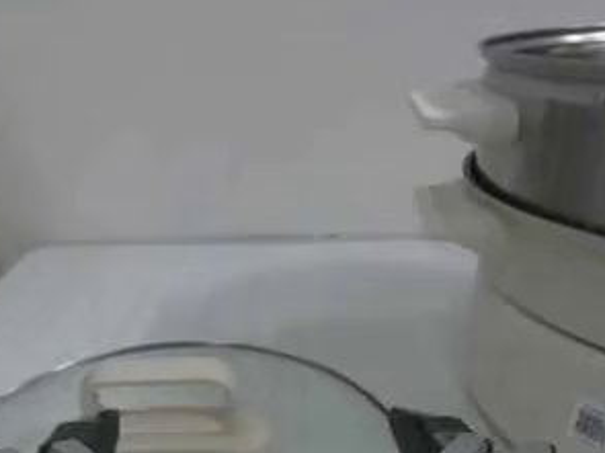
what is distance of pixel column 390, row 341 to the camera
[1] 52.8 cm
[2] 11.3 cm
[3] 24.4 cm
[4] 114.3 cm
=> 1
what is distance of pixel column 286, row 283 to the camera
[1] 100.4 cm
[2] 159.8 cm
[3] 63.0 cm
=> 3
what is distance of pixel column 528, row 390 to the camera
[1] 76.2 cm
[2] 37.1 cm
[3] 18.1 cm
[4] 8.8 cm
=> 2
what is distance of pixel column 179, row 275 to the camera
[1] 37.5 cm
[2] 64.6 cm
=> 2
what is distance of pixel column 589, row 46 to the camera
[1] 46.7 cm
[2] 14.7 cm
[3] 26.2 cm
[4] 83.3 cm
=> 1
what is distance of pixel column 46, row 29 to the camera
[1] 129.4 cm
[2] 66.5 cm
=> 2
